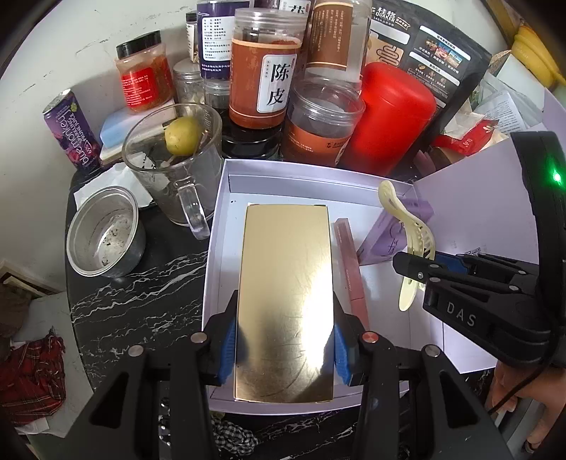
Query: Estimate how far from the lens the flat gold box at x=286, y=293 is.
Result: 97 mm, roughly.
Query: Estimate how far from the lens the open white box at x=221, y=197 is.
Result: 194 mm, roughly.
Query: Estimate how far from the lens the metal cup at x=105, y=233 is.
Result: 198 mm, roughly.
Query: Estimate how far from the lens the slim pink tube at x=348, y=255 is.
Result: 225 mm, roughly.
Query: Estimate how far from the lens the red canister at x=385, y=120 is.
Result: 199 mm, roughly.
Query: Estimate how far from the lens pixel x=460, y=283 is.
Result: 94 mm, roughly.
